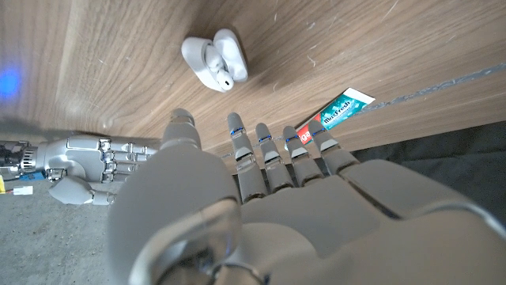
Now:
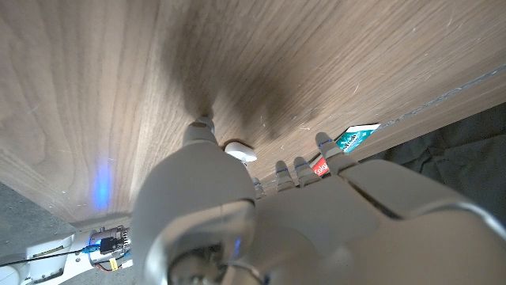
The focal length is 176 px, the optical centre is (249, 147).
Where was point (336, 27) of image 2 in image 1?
out of view
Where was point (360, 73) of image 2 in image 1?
out of view
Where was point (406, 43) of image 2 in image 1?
out of view
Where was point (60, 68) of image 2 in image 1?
out of view
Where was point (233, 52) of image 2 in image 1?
out of view
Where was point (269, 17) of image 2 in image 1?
out of view
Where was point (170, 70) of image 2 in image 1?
out of view
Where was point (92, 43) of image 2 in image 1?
out of view
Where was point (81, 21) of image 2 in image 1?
out of view
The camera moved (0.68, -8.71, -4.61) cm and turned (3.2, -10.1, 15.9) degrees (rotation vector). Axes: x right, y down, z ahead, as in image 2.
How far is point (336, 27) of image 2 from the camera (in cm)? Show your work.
In image 1: out of view, so can't triangulate
Depth: about 10.0 cm
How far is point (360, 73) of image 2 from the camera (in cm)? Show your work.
In image 1: out of view, so can't triangulate
Depth: about 14.4 cm
